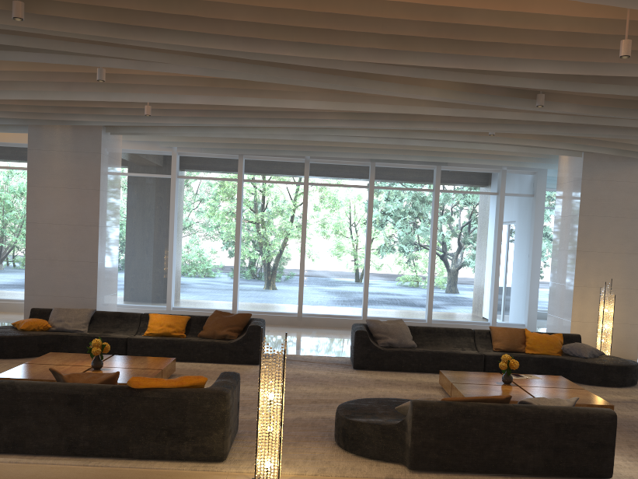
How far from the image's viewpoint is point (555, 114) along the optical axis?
8889 mm

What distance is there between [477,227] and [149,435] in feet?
34.8

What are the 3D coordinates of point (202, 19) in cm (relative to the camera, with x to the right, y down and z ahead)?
(-101, -189, 612)

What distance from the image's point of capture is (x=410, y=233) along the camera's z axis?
14.7 meters

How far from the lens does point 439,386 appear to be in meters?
8.89

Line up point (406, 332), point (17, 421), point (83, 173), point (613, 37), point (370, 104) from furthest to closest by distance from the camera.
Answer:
point (83, 173) > point (406, 332) > point (370, 104) > point (613, 37) > point (17, 421)

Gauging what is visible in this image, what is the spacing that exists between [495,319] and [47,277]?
887 cm

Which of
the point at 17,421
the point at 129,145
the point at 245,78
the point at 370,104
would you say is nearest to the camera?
the point at 17,421

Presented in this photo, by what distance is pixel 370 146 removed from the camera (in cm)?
1352

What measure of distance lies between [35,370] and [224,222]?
736 cm

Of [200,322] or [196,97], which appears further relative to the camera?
[200,322]

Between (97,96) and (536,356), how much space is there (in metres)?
7.02

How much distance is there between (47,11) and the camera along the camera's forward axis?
5880 millimetres

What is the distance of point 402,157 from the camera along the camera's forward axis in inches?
544

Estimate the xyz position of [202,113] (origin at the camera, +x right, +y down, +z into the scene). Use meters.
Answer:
(-1.74, -1.88, 10.48)

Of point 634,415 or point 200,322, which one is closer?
point 634,415

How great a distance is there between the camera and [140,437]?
17.7 ft

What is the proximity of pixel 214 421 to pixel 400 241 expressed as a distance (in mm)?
9744

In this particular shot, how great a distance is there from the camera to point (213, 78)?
28.7 feet

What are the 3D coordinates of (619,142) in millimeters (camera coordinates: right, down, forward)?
(4956, -1590, 11399)

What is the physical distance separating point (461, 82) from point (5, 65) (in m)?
5.62

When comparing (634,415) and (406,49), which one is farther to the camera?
(634,415)

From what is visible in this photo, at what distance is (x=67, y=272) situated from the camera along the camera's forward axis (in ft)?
39.4
